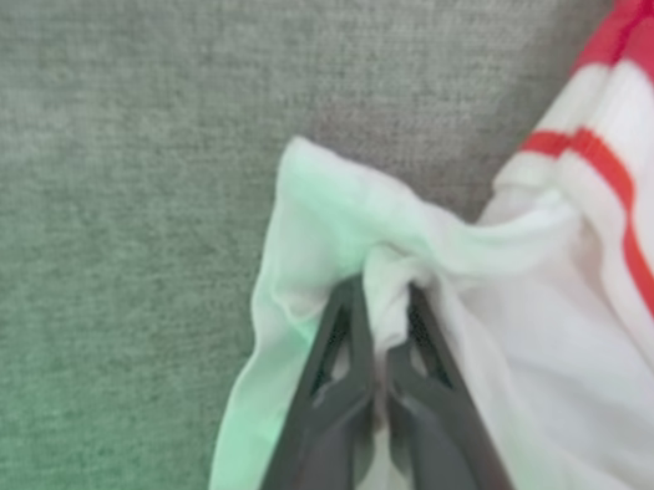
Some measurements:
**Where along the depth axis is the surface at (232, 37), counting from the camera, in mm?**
81 mm

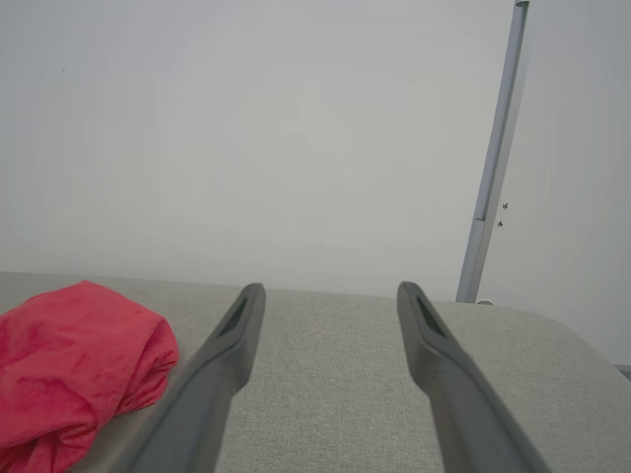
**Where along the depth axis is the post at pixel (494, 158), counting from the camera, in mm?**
609 mm

